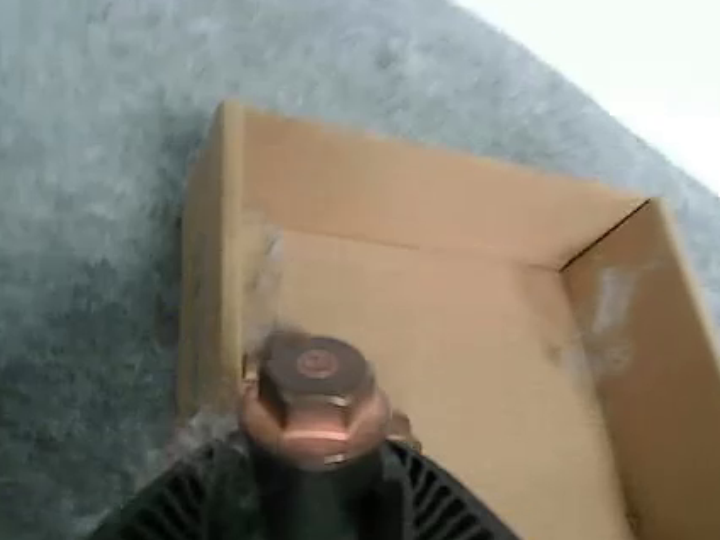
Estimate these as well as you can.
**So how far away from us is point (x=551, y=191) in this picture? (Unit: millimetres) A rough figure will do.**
The distance between the lens and point (x=551, y=191) is 251 mm.

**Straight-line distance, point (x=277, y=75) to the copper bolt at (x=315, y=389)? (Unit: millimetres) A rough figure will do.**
The copper bolt at (x=315, y=389) lies at a distance from point (x=277, y=75) of about 219 mm.

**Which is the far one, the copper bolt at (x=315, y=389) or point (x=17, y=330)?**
Comparing point (x=17, y=330) and the copper bolt at (x=315, y=389), the more distant object is point (x=17, y=330).

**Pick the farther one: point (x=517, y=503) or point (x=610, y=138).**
Out of point (x=517, y=503) and point (x=610, y=138), the one further from the camera is point (x=610, y=138).

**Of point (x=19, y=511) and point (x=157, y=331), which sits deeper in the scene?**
Between point (x=19, y=511) and point (x=157, y=331), the greater distance from the camera belongs to point (x=157, y=331).

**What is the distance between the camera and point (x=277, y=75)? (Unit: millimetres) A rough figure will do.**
Point (x=277, y=75) is at a depth of 294 mm.

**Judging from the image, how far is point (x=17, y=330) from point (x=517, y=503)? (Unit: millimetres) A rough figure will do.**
The Euclidean distance from point (x=17, y=330) to point (x=517, y=503) measures 151 mm.

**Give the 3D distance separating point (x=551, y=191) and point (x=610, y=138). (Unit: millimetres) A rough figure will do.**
distance from point (x=551, y=191) to point (x=610, y=138) is roughly 130 mm

